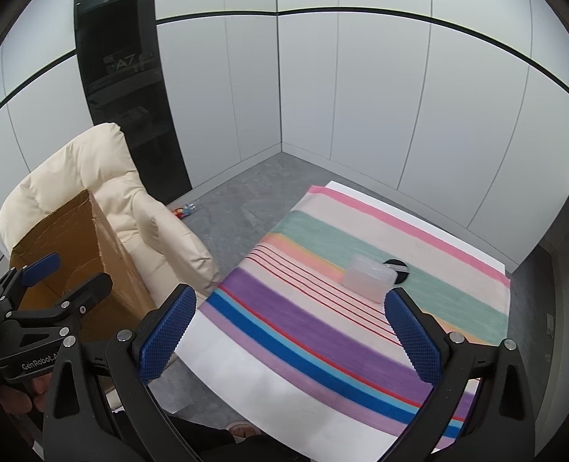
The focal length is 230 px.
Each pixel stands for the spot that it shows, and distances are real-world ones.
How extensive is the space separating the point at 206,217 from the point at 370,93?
1083 mm

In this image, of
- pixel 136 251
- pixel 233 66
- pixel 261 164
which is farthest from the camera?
pixel 261 164

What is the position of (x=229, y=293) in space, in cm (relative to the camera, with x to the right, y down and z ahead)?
(-9.6, 11.0, 38.0)

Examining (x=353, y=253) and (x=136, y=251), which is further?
(x=136, y=251)

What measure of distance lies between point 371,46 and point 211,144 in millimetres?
1004

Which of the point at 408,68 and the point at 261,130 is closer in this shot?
the point at 408,68

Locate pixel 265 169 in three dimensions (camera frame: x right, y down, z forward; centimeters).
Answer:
(-12.5, -40.8, 147.6)

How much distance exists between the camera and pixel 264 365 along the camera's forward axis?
296mm

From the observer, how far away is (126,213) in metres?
0.514

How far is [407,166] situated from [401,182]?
0.109 metres

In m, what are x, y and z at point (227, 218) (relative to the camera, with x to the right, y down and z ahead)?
(-0.300, -0.064, 1.173)

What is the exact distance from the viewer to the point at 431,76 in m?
0.655

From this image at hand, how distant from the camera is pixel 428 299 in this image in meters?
0.349

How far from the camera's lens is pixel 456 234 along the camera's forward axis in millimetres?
1005

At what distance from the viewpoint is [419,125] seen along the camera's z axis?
850mm

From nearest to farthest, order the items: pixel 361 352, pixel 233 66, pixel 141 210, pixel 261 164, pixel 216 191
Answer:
pixel 361 352 → pixel 141 210 → pixel 233 66 → pixel 216 191 → pixel 261 164

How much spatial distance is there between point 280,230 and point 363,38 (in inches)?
40.25

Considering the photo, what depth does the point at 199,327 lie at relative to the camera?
33.7cm

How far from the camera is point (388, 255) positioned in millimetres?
423

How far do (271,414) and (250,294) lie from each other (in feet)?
0.683

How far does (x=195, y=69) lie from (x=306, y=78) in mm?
643

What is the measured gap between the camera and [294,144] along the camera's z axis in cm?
152.5
